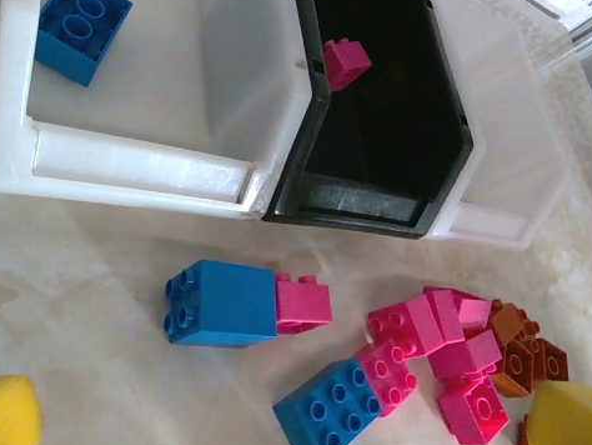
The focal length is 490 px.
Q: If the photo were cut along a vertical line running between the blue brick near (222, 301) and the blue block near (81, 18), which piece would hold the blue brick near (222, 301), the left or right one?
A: right
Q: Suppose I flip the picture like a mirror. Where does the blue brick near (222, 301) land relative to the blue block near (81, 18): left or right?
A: left
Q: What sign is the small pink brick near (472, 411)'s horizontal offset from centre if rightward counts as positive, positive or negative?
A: positive
